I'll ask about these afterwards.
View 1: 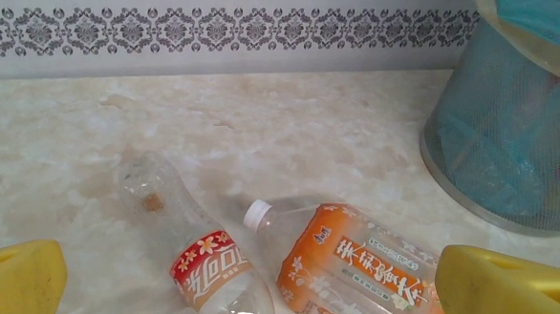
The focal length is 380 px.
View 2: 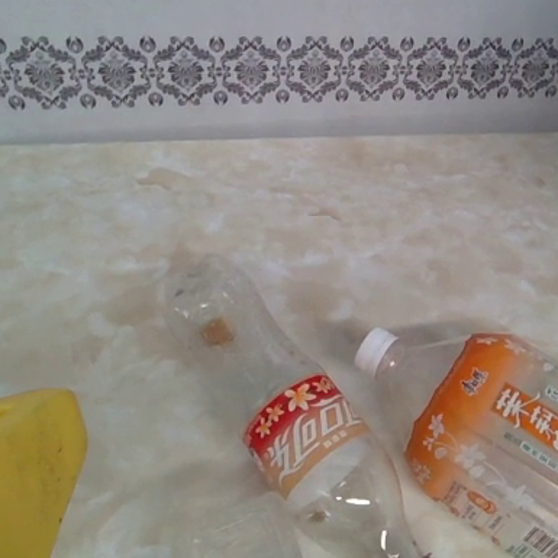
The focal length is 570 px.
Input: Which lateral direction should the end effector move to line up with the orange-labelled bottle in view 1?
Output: Right
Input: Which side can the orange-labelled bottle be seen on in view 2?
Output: Right
